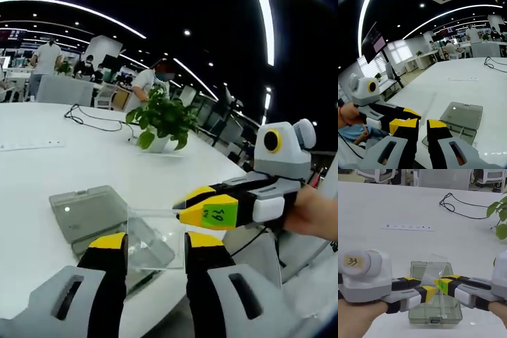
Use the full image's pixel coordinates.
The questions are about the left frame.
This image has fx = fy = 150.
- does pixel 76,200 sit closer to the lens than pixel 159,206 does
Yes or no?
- Yes
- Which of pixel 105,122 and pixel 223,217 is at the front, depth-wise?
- Pixel 223,217
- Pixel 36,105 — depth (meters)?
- Roughly 0.576m
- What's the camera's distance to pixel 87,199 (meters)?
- Roughly 0.287m
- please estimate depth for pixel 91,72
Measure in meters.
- Roughly 2.763m
